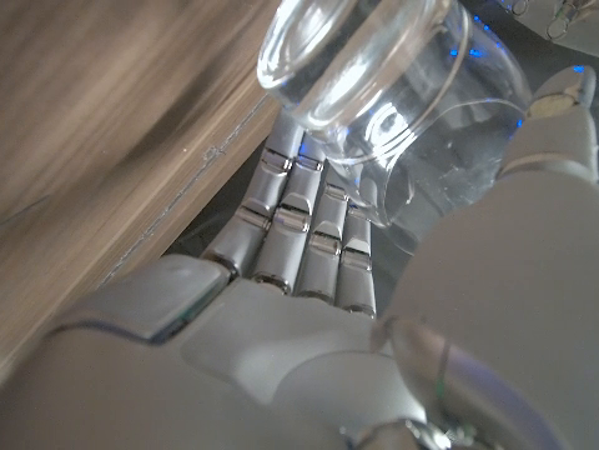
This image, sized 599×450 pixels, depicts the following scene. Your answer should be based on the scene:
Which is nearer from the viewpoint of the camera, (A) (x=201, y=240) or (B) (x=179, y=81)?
(B) (x=179, y=81)

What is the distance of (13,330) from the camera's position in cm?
19.3

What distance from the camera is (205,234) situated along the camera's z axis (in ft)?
1.813

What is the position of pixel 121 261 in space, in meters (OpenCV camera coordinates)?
(-0.172, 0.034, 0.304)

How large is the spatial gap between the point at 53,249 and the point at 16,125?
95 millimetres

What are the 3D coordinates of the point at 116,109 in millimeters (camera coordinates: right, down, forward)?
(-61, -36, 106)

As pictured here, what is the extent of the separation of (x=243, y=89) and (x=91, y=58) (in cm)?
14.0

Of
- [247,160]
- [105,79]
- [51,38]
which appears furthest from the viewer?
[247,160]

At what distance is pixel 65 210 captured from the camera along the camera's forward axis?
5.24 inches

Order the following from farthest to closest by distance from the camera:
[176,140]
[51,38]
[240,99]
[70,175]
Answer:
[240,99] → [176,140] → [70,175] → [51,38]

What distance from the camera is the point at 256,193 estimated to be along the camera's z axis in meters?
0.120

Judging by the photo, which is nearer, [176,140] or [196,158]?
[176,140]

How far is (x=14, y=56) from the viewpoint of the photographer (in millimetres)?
66

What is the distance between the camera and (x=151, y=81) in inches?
4.34

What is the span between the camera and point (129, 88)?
0.103 meters

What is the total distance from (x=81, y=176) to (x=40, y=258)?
55mm

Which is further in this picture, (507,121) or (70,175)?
(70,175)

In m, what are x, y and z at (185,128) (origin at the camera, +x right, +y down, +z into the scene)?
(-0.063, -0.051, 0.173)

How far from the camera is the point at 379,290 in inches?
23.19

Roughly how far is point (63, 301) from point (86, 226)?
10.9cm

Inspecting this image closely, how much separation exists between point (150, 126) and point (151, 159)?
33 millimetres

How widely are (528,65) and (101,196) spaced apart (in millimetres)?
704

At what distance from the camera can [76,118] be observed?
0.094 metres
